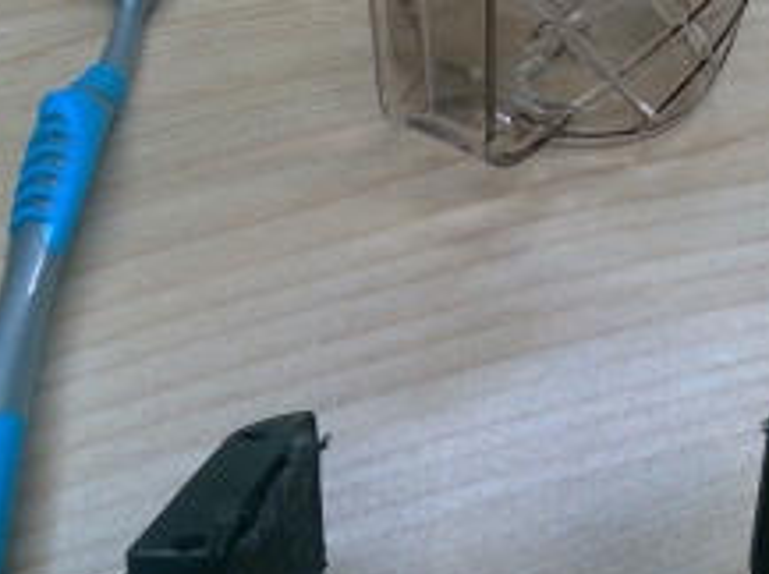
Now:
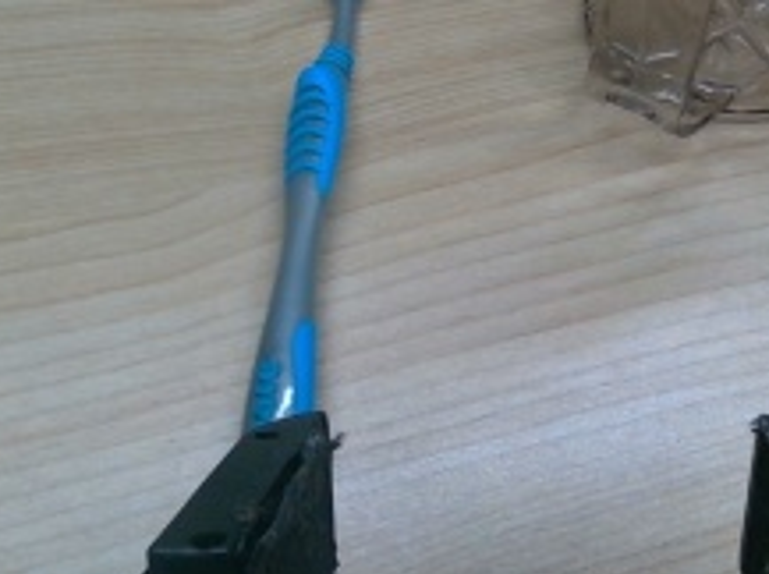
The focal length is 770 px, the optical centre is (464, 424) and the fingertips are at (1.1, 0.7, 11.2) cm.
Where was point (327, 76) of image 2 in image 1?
[76, 104]
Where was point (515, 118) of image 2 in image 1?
[321, 148]
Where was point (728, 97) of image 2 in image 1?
[563, 118]
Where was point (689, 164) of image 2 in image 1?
[524, 197]
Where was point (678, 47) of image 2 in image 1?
[495, 62]
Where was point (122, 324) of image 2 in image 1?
out of view
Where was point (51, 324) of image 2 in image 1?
out of view
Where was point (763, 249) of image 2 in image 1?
[606, 298]
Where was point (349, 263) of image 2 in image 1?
[93, 332]
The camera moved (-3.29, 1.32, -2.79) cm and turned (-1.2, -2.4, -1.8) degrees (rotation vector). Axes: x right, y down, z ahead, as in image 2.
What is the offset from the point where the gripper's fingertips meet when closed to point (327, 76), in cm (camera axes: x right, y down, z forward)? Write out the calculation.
Match in image 1: (76, 104)
Lens distortion: small
With the camera's turn undone = (76, 104) rotated by (1.2, 2.4, 1.8) degrees = (123, 80)
Parallax in x = 123 - 327 = -204 px
Pixels from centre = 123 - 464 = -341 px
Depth = (focal length · move right - pixels from centre · move ahead) / parallax = (770 · (-3.29) - (-341) · (-2.79)) / (-204) = (-2533.3 - 951.39) / (-204) = -3484.69 / (-204) = 17.1 cm
Right of the camera = (x - centre x) · depth / focal length = (327 - 464) · 17.1 / 770 = -3.0 cm
Down from the camera = (y - centre y) · depth / focal length = (76 - 424) · 17.1 / 770 = -7.7 cm
From the fingertips = (right, down, depth) - fingertips = (-3.0, -7.7, 17.1) - (1.1, 0.7, 11.2) = (-4.1, -8.4, 5.9) cm
Would closing now pinch that exact spot? no
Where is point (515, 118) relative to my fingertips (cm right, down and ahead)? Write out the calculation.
Match in image 1: (321, 148)
Lens distortion: small
With the camera's turn undone = (321, 148) rotated by (1.2, 2.4, 1.8) degrees = (362, 128)
Parallax in x = 362 - 515 = -153 px
Pixels from centre = 362 - 464 = -102 px
Depth = (focal length · move right - pixels from centre · move ahead) / parallax = (770 · (-3.29) - (-102) · (-2.79)) / (-153) = (-2533.3 - 284.58) / (-153) = -2817.88 / (-153) = 18.4 cm
Right of the camera = (x - centre x) · depth / focal length = (515 - 464) · 18.4 / 770 = 1.2 cm
Down from the camera = (y - centre y) · depth / focal length = (118 - 424) · 18.4 / 770 = -7.3 cm
From the fingertips = (right, down, depth) - fingertips = (1.2, -7.3, 18.4) - (1.1, 0.7, 11.2) = (0.1, -8.0, 7.2) cm
Would closing now pinch that exact spot? no
